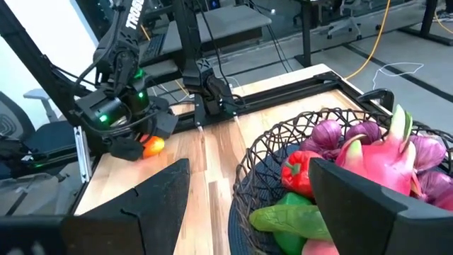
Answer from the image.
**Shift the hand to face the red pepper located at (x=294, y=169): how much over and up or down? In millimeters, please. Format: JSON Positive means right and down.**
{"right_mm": 84, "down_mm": 124}

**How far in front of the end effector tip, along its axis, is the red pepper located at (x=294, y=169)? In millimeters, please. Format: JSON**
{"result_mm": 203}

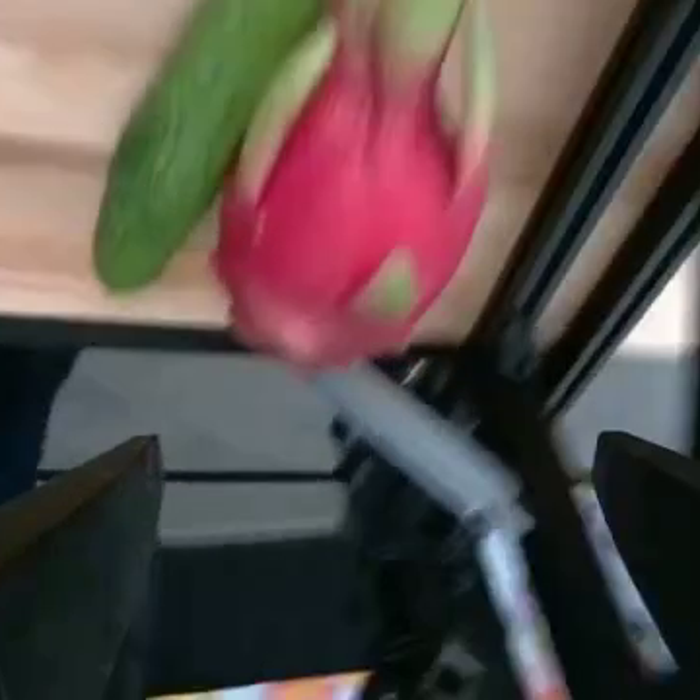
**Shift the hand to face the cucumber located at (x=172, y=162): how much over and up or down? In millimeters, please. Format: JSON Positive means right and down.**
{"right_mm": -64, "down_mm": -40}

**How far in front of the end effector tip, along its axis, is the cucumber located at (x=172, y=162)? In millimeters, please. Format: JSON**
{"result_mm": 128}

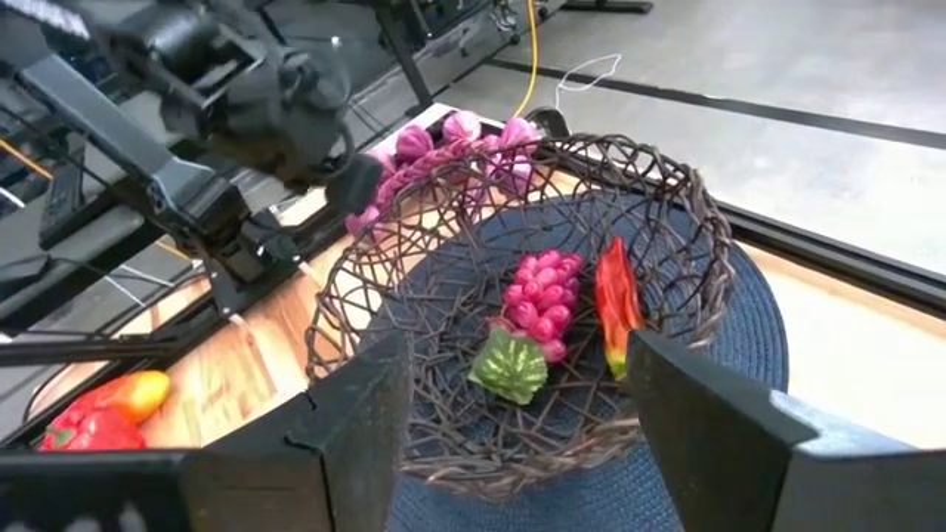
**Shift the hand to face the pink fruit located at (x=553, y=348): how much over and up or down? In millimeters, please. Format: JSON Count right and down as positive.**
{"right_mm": 41, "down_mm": 125}

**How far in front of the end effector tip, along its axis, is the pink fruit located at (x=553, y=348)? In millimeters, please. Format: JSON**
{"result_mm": 214}

